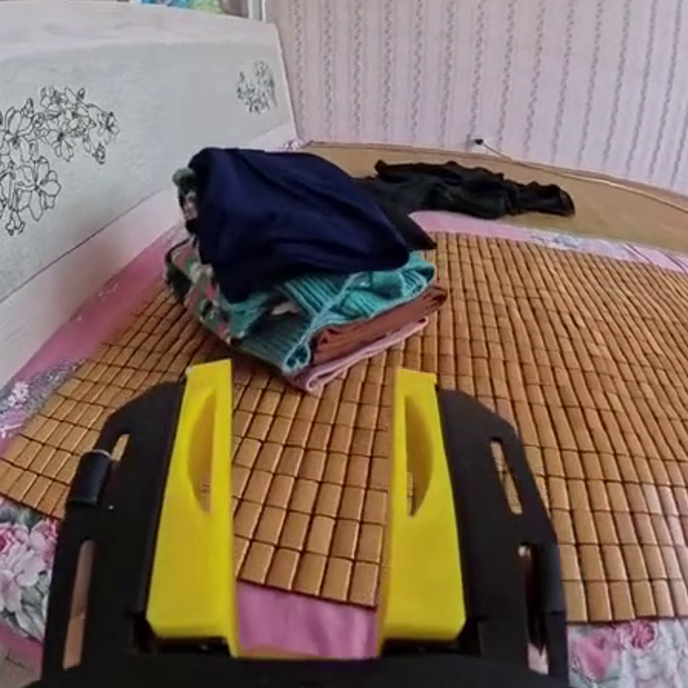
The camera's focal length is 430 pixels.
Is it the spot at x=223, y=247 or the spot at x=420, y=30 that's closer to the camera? spot at x=223, y=247
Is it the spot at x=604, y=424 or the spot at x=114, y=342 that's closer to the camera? spot at x=604, y=424
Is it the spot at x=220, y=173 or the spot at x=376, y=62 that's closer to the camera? spot at x=220, y=173
